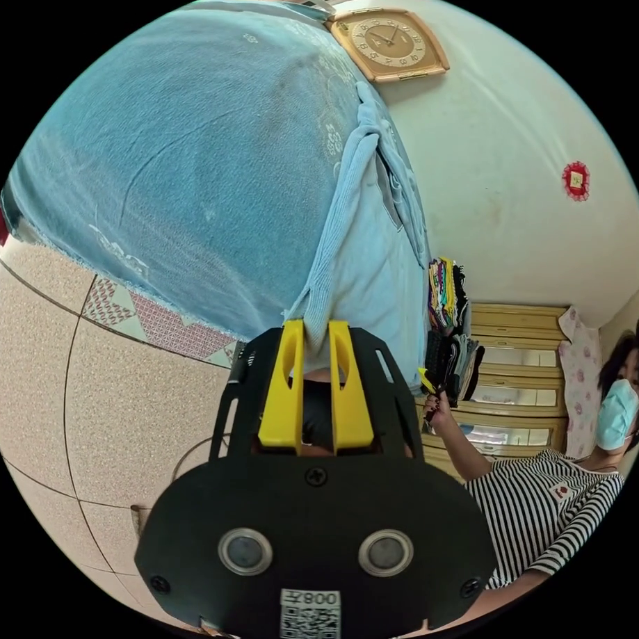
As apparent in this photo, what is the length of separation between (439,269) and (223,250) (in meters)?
1.520

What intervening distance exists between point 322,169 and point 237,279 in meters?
0.149

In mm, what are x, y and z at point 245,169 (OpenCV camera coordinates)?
(-50, -105, 106)

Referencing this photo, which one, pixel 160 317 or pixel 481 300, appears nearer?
pixel 160 317

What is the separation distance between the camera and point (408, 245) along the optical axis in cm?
59.7

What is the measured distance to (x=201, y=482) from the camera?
0.039 meters

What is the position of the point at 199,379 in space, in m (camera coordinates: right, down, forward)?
(-0.481, 0.235, 0.665)

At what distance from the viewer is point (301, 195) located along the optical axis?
0.499 feet

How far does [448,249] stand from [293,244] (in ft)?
5.757

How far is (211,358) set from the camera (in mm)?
715

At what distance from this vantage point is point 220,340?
746mm

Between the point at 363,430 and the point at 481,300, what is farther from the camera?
the point at 481,300

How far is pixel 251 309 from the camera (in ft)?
0.797

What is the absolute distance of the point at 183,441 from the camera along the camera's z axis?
574mm

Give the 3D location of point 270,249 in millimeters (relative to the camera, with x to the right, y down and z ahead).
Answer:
(-40, -57, 149)

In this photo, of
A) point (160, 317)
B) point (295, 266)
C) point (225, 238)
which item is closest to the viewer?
point (225, 238)

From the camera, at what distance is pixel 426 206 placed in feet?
3.602

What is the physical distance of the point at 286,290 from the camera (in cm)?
18.8

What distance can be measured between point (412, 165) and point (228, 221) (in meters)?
1.271

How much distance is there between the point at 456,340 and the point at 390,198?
48.46 inches

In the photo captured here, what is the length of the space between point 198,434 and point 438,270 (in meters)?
1.758

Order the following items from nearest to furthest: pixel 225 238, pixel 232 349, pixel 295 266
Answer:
pixel 225 238
pixel 295 266
pixel 232 349

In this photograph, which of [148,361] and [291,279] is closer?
[291,279]
